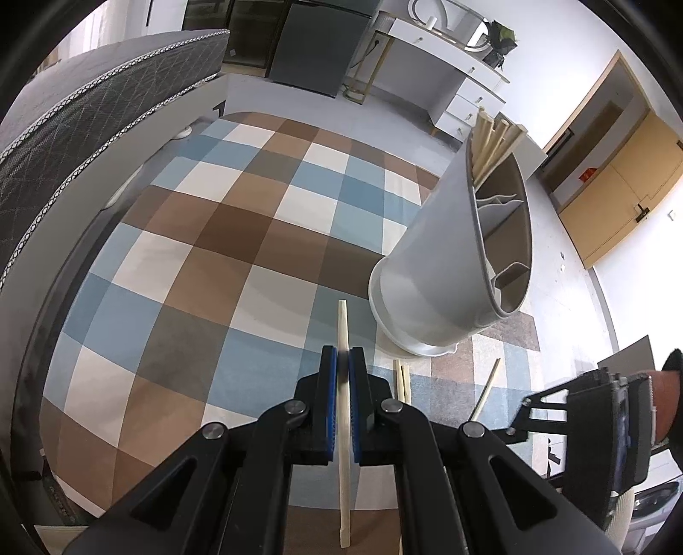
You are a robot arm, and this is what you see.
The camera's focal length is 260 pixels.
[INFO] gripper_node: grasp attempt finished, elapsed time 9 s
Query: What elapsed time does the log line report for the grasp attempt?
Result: 9 s
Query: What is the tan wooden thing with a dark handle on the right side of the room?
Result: It is a door.
Query: How much distance separates the camera from the spot at column 155, row 441? Roughly is fine. Spell it out.
Result: thirteen centimetres
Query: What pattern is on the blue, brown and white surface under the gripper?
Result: A checked pattern
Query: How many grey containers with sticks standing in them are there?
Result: One
Query: What's the depth to the spot at column 461, row 211? Roughly is fine. Spell it out.
Result: thirteen centimetres
